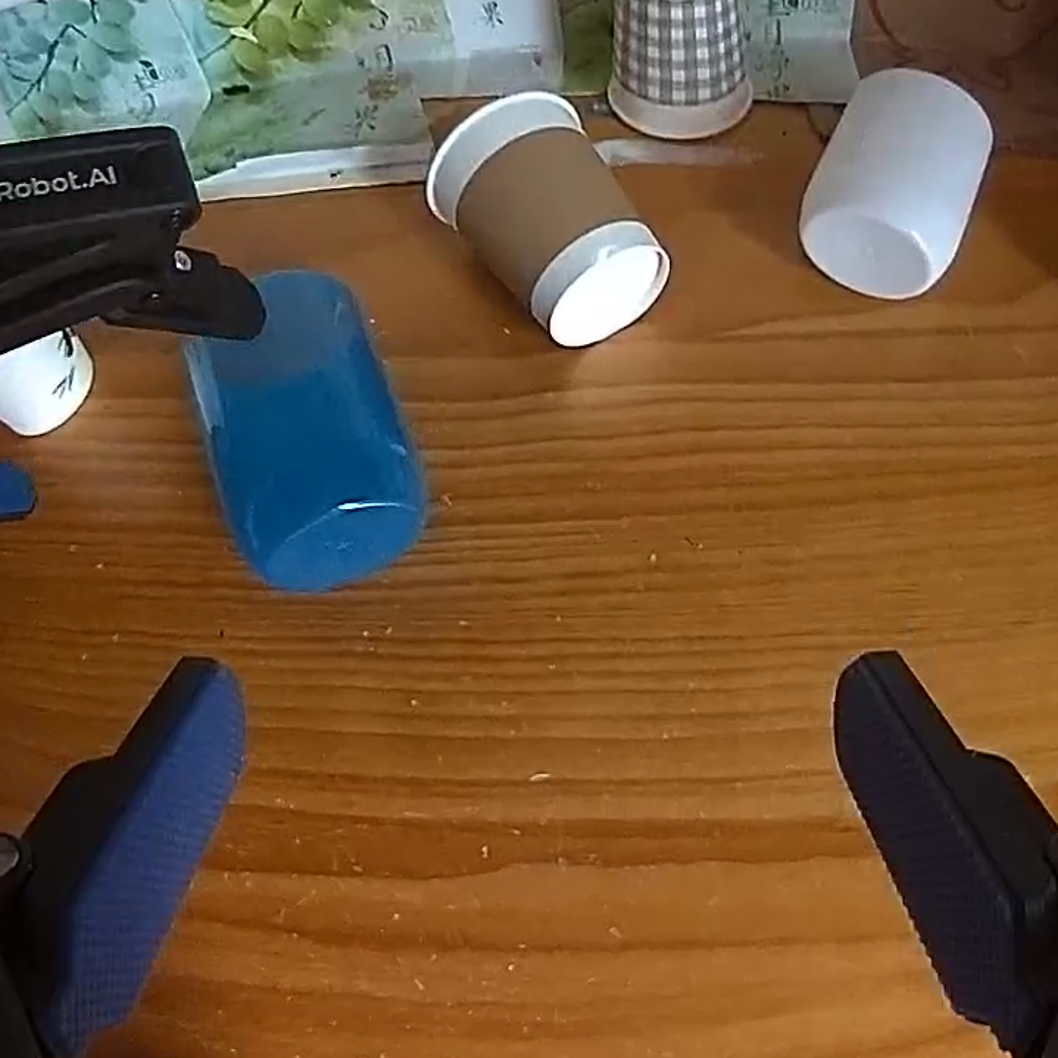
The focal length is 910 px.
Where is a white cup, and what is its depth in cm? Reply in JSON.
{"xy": [893, 190], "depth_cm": 31.1}
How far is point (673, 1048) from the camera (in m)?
0.21
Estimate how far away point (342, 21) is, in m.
0.45
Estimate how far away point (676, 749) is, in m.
0.27
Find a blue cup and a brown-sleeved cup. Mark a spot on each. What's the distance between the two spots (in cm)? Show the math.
Blue cup: at (305, 436), depth ≈ 28.0 cm
Brown-sleeved cup: at (517, 183), depth ≈ 32.7 cm
Difference across the image ≈ 11.3 cm
Depth difference = 32.7 − 28.0 = 4.7 cm
Distance = √(difference across the image² + depth difference²) = √(11.3² + 4.7²) = 12.2 cm
